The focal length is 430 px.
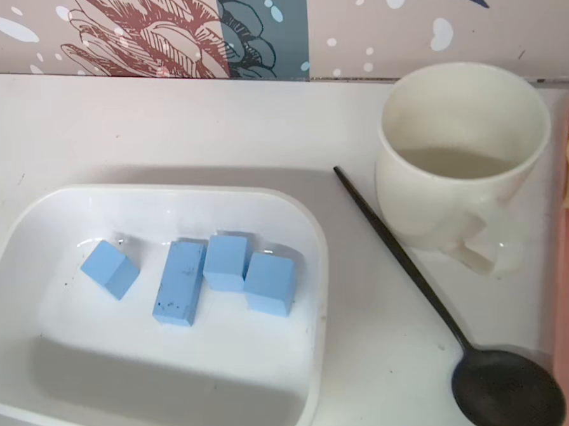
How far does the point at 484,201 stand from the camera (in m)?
0.26

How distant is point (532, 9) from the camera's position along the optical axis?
1.290ft

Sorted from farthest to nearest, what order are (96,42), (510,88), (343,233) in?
(96,42)
(343,233)
(510,88)

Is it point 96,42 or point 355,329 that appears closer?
point 355,329

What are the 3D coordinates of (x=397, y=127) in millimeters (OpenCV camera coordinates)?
(66, -50, 297)

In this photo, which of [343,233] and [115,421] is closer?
[115,421]

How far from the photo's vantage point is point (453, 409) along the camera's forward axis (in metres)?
0.29

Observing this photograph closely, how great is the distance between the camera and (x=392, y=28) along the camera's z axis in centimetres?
42.1

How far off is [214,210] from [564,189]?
0.23m

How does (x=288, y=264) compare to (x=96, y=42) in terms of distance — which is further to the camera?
(x=96, y=42)

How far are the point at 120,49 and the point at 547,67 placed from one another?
0.42m

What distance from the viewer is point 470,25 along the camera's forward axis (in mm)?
408

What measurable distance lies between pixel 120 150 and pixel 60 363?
205 mm

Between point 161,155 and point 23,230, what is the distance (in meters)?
0.15

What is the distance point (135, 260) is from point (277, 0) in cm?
26.1

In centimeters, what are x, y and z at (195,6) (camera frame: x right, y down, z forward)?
(-9.2, -19.6, 42.6)

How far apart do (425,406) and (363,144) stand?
7.69 inches

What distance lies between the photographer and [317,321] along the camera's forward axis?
250mm

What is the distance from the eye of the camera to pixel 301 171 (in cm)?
38.4

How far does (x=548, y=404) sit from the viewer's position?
26.8cm

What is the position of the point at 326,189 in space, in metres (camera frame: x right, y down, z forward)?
(0.030, -0.018, 0.373)

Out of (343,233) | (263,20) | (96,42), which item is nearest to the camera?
(343,233)

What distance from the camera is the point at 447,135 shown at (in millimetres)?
317
